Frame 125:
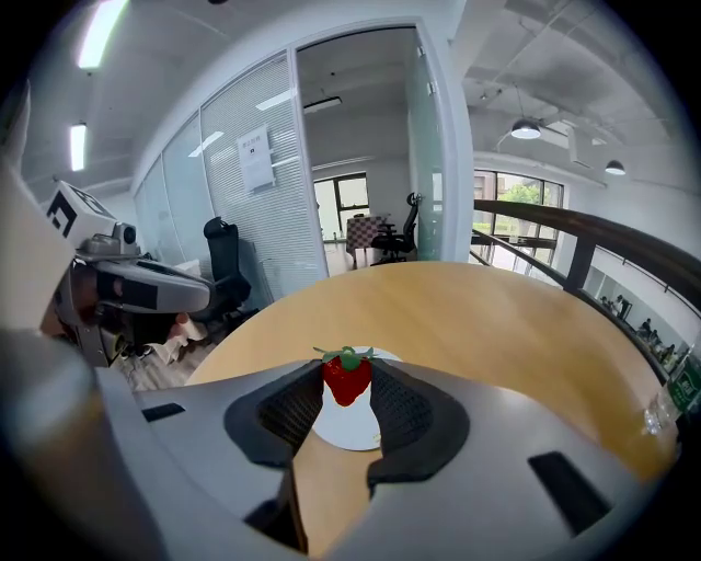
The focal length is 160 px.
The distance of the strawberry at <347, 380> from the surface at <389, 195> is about 407.1 cm.
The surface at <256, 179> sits 106.2 cm from the camera.
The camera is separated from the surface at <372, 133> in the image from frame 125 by 284.5 cm.
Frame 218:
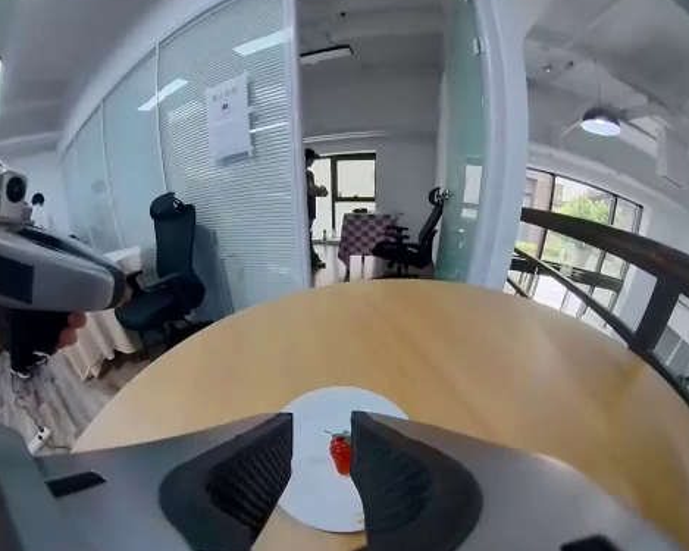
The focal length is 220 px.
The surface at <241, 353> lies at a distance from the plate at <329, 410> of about 17.3 cm.
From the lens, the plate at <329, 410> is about 21.1 cm away.
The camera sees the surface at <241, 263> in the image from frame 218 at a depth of 133.3 cm.
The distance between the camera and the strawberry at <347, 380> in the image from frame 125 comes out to 10.1 cm.
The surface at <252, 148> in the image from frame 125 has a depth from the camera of 96.1 cm.
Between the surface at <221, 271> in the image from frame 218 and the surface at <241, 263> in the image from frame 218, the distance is 17.3 cm.
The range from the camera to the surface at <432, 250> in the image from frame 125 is 125.7 cm.
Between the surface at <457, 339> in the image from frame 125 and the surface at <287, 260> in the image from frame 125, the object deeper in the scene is the surface at <287, 260> in the image from frame 125.
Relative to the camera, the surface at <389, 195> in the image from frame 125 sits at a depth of 353.4 cm.
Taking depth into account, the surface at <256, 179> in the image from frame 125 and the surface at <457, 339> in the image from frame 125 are 149.1 cm apart.
